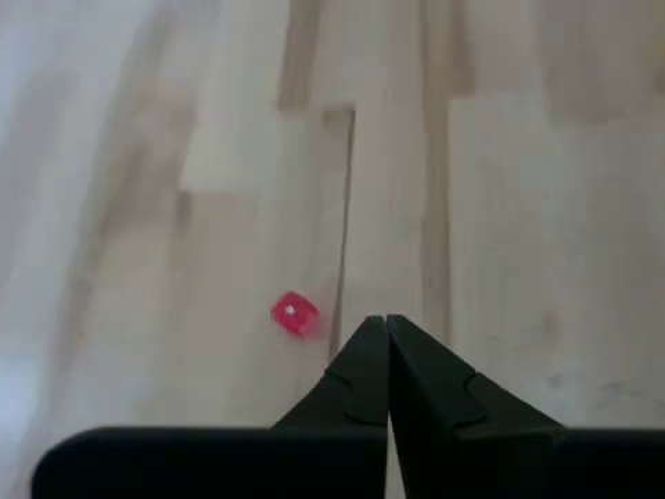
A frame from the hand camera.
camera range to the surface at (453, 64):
8.6 inches
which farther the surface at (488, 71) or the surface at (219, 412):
The surface at (488, 71)
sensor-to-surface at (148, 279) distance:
8.3 inches
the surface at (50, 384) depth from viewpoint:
7.8 inches
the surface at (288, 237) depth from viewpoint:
7.9 inches
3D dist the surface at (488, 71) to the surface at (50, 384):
9.7 inches
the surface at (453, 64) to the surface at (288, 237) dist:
4.7 inches
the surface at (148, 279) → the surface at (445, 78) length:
6.7 inches
